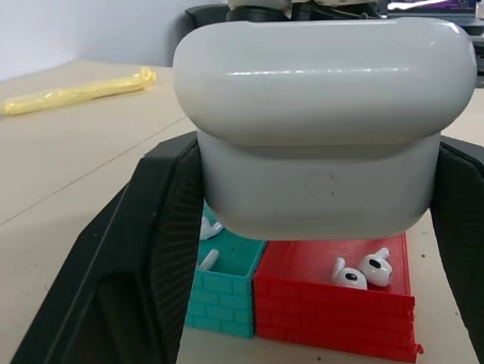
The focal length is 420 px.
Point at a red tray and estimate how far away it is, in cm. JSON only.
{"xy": [301, 307], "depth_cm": 20.6}
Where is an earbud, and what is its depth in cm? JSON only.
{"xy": [374, 267], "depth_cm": 23.3}
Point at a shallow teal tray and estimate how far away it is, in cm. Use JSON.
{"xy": [220, 302], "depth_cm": 21.7}
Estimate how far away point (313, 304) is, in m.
0.203
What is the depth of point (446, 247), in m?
0.085
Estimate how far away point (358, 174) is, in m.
0.084
